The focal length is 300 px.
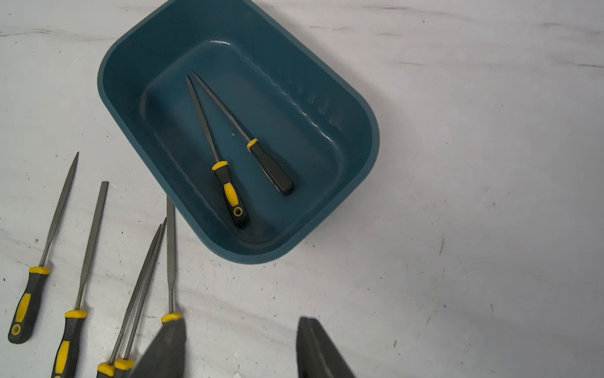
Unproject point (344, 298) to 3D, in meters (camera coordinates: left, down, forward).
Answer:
(-0.033, 0.085, 0.272)

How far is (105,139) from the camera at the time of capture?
0.972ft

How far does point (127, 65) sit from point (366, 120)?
23.9cm

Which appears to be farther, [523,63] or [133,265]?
[523,63]

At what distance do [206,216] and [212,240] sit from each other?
0.179ft

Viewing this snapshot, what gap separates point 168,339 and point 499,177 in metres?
0.319

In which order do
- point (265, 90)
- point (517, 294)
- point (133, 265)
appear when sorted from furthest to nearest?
point (265, 90) > point (517, 294) > point (133, 265)

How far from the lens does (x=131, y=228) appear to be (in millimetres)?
273

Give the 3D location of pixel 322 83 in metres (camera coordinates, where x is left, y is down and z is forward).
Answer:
(-0.017, -0.092, 0.280)

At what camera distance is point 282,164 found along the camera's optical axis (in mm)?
298

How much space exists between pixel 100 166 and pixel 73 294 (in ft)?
0.396

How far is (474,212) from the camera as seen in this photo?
11.84 inches

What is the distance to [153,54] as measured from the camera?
29.0 centimetres

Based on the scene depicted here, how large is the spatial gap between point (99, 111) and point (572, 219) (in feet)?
1.539

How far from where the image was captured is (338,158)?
303 millimetres

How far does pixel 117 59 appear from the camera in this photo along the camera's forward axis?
26.0 centimetres

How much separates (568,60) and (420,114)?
0.161 metres

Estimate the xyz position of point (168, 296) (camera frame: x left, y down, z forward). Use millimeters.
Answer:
(122, 91, 260)

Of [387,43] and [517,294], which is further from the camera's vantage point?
[387,43]

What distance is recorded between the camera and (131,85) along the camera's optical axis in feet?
0.943

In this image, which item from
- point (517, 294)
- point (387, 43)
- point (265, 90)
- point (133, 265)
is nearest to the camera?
point (133, 265)

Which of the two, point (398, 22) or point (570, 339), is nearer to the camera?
point (570, 339)

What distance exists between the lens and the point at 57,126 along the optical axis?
11.65 inches
